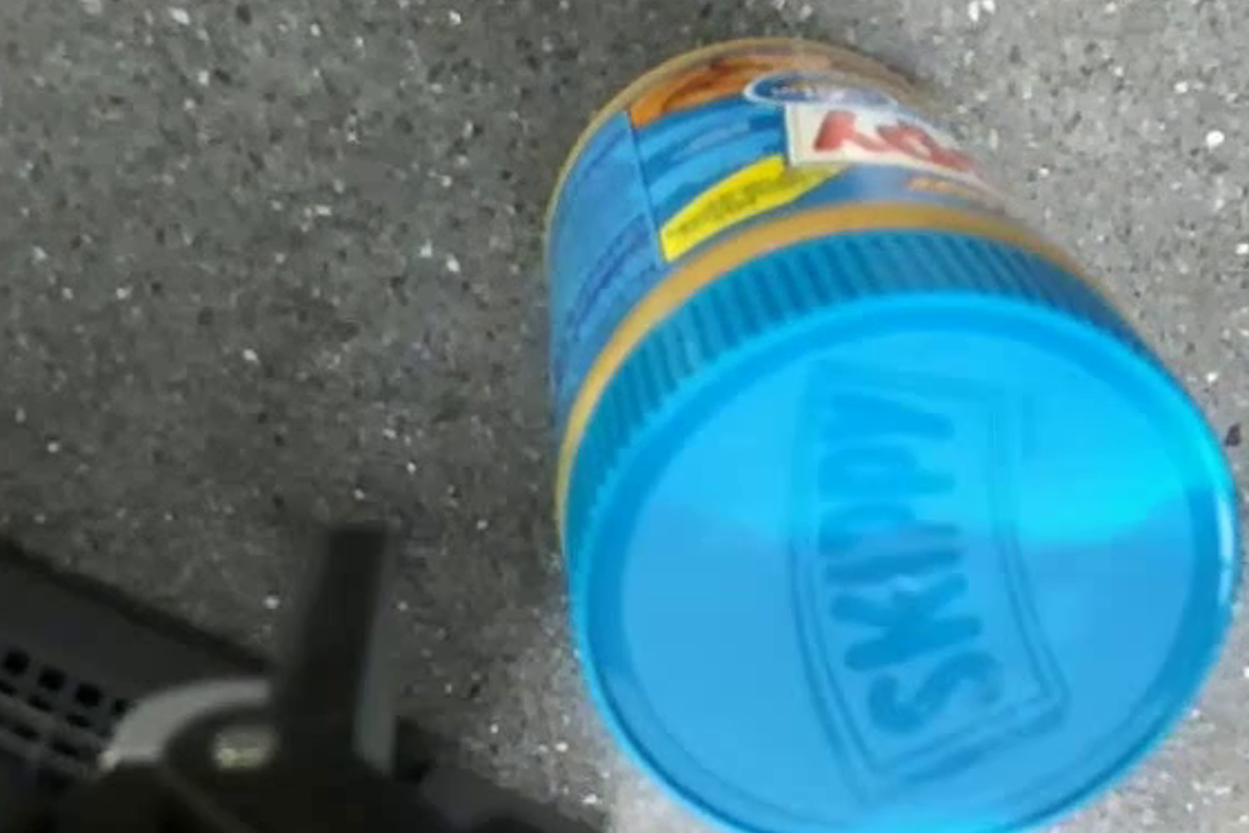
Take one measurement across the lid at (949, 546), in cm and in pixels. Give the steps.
Actual size ≈ 7.0 cm
Endpoints: (567, 546), (1236, 546)
Size in pixels = 1236 - 567 = 669 px
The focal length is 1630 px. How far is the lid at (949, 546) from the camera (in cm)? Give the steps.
Depth = focal length * actual size / size in pixels = 1630 * 7.0 / 669 = 17.1 cm
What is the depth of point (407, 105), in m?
0.279
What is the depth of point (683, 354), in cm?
17.0
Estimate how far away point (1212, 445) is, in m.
0.166
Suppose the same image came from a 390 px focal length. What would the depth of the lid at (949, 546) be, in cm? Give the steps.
Depth = focal length * actual size / size in pixels = 390 * 7.0 / 669 = 4.1 cm
